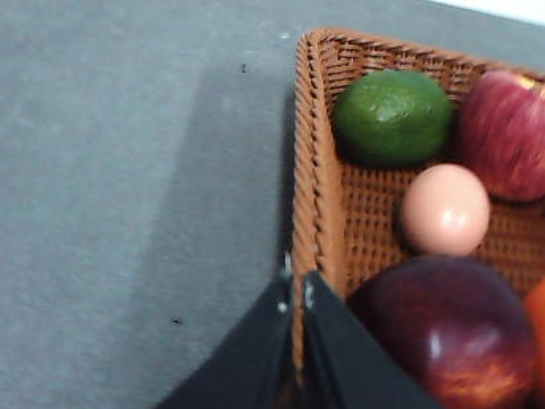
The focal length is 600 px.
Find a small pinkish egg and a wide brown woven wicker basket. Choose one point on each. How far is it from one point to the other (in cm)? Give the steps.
Small pinkish egg: pixel (445, 209), depth ≈ 28.8 cm
Wide brown woven wicker basket: pixel (319, 159), depth ≈ 26.2 cm
Offset in the image plane ≈ 6.6 cm
Depth offset = 28.8 − 26.2 = 2.6 cm
Total distance = √(offset in the image plane² + depth offset²) = √(6.6² + 2.6²) = 7.1 cm
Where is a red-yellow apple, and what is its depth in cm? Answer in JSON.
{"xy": [523, 134], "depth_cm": 33.2}
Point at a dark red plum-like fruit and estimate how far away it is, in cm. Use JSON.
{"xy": [455, 332], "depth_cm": 19.4}
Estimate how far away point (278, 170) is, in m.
0.36
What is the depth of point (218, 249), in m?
0.30
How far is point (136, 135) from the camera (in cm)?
36.2
